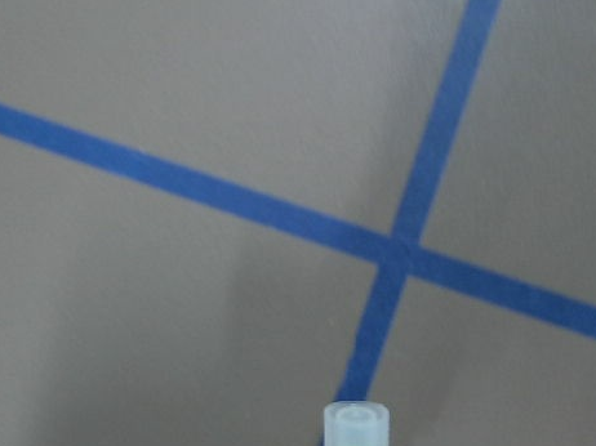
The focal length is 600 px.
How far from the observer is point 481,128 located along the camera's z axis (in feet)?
0.65

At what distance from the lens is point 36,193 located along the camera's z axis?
21.3 centimetres

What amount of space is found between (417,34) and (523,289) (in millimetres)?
92

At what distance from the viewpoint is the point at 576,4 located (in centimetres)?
19.7

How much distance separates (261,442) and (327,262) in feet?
0.22

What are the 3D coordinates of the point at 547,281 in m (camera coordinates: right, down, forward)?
(0.083, 0.019, 0.196)

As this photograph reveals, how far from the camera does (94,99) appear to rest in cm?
21.2

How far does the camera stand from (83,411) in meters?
0.21

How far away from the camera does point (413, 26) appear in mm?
202

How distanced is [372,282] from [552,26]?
0.10 meters

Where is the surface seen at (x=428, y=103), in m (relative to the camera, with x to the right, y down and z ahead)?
(0.044, -0.040, 0.201)

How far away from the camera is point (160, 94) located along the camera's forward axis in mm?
210

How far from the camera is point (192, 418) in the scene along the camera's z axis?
0.21 metres

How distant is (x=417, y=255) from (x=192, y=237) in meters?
0.08

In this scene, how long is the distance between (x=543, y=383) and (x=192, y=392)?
0.391 ft

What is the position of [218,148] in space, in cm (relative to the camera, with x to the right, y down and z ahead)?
(-2.7, -2.6, 20.7)

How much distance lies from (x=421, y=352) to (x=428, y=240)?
38mm

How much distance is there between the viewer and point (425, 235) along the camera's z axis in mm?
200
